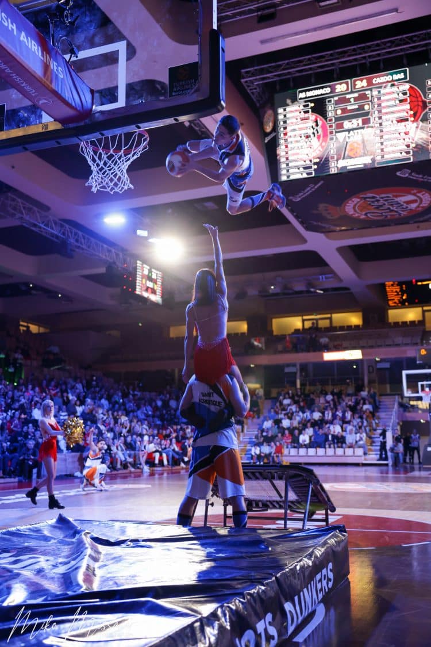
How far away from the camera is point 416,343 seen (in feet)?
83.5

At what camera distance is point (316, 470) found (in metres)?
18.0

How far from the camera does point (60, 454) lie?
15.3m

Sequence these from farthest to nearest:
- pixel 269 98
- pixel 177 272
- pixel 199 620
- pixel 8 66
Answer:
pixel 177 272 > pixel 269 98 > pixel 8 66 > pixel 199 620

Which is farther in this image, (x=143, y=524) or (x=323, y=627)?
(x=143, y=524)

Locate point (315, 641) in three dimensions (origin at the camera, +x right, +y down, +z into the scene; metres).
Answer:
(0.45, 1.44, 2.57)

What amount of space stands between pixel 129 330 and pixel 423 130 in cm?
2541

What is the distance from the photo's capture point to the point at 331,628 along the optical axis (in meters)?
2.73

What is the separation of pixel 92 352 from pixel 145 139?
2513 cm

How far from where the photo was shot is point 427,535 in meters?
5.38

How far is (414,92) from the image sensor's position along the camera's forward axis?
358 inches

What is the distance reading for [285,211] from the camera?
13.9 metres

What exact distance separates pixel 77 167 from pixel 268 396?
60.7ft

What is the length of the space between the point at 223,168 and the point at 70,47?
1656mm

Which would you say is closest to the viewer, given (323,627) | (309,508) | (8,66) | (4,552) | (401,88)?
(323,627)

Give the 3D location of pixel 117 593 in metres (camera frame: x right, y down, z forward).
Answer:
(-0.41, 1.12, 2.34)

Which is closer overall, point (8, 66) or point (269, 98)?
point (8, 66)

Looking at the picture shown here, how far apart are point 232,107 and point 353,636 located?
32.8 feet

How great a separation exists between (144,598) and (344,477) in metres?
12.9

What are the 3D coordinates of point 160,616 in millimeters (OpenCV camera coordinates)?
(-198, 1056, 2041)

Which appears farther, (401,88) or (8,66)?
(401,88)

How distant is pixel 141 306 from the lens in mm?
27531

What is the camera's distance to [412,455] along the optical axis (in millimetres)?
20281
